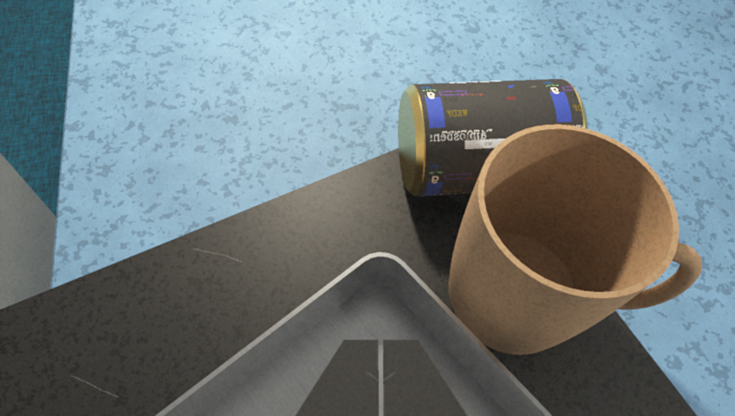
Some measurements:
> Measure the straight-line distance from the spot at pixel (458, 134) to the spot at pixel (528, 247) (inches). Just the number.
4
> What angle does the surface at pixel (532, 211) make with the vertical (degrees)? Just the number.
5
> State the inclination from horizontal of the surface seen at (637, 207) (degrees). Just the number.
89
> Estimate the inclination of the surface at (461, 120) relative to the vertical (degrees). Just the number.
72
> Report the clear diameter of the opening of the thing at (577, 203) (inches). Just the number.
4
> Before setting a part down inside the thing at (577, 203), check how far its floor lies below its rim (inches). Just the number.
4
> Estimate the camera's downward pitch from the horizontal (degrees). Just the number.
59
